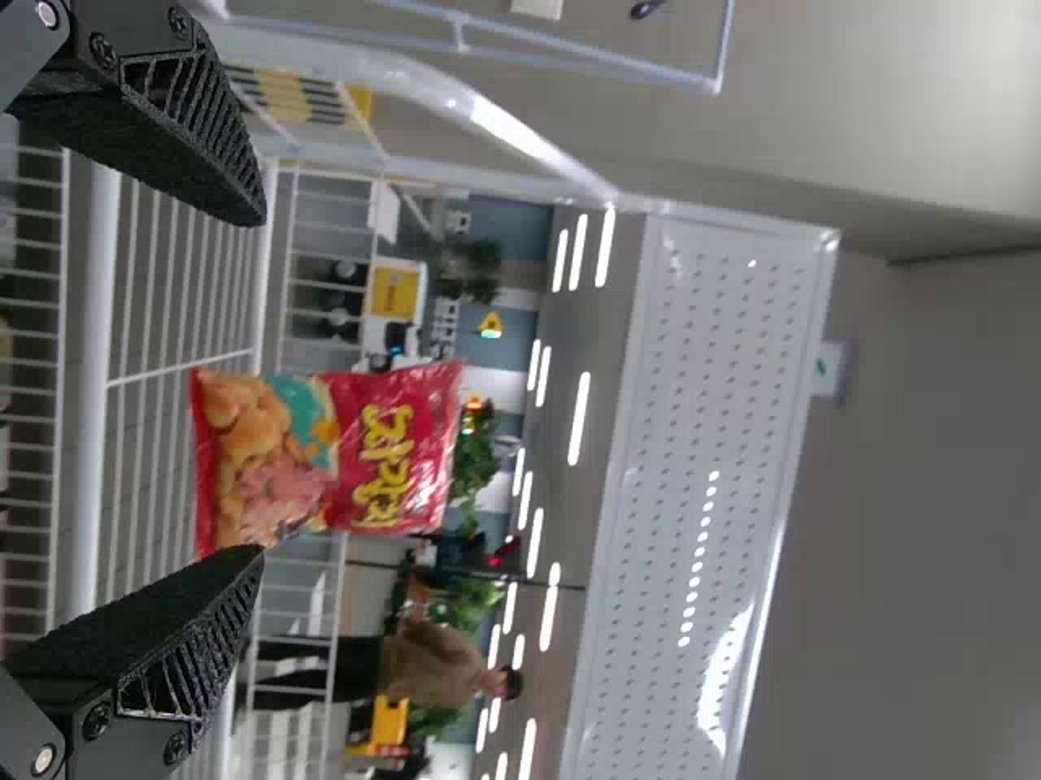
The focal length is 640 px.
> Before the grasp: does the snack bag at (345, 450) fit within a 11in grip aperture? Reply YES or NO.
YES
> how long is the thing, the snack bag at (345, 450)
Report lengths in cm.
20.7cm or so.
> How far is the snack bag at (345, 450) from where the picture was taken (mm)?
Close to 519mm.
